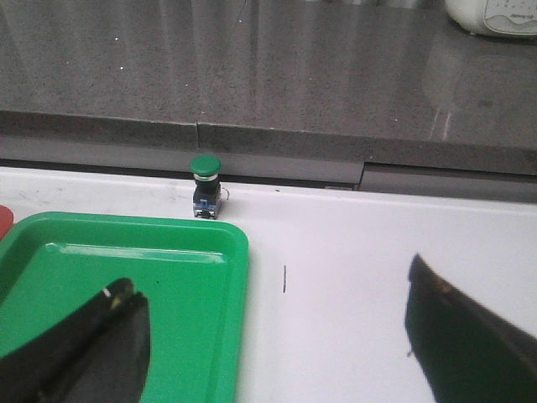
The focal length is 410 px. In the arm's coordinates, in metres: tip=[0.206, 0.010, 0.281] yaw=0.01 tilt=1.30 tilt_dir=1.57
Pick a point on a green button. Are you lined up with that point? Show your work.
Green button: at (205, 187)
Going straight down, the gripper lands: below the picture
Gap right in the picture ~ -0.075 m
Gap up in the picture ~ 0.332 m
Picture right, in the arm's axes = (cos(yaw), sin(yaw)) = (cos(0.01), sin(0.01)) = (1.000, 0.010)
Picture up, in the arm's axes = (-sin(yaw), cos(yaw)) = (-0.010, 1.000)
Move = gap right * picture right + gap up * picture up = -0.075 * (1.000, 0.010) + 0.332 * (-0.010, 1.000) = (-0.078, 0.331) m
Target = tip + move = (0.206, 0.010) + (-0.078, 0.331) = (0.128, 0.341) m
Length of the move = sqrt((-0.078)**2 + 0.331**2) = 0.340 m
Lined up (within 0.02 m)? 0.340 >= 0.02, so no
